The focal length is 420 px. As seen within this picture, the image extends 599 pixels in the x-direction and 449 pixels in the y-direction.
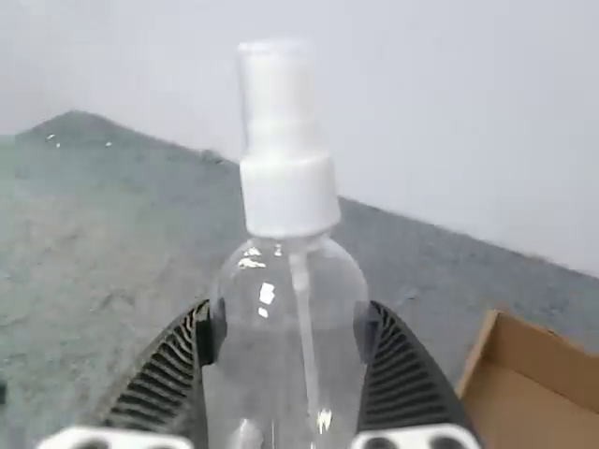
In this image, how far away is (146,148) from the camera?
62.6 centimetres

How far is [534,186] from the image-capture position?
459 millimetres

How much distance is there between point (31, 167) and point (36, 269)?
0.224 m

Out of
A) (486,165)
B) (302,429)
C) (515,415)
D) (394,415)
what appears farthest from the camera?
(486,165)

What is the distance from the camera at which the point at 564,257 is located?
19.06 inches

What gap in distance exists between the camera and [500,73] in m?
0.415

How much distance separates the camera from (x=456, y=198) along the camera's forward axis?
1.711ft

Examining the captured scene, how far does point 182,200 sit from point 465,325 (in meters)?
0.357

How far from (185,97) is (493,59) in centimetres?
42.6

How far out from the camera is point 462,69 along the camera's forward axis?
0.431 metres

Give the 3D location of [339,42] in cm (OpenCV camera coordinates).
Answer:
(3.6, -20.7, 48.0)

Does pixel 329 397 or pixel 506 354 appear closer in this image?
pixel 329 397

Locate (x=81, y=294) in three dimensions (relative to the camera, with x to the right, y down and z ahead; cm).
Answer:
(-21.4, 6.6, 40.1)

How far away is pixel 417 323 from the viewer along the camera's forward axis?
0.424 meters

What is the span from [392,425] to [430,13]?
43.2cm

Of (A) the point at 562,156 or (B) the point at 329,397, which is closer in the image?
(B) the point at 329,397

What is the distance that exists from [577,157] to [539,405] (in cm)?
23.9

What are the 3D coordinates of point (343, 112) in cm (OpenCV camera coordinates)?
(4.5, -13.9, 52.4)

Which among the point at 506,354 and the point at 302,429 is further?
the point at 506,354

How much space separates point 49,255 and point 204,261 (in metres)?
0.160

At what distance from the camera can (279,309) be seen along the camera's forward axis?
0.343 ft

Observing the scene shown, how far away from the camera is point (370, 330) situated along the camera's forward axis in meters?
0.115

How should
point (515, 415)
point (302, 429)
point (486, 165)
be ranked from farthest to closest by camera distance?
point (486, 165)
point (515, 415)
point (302, 429)
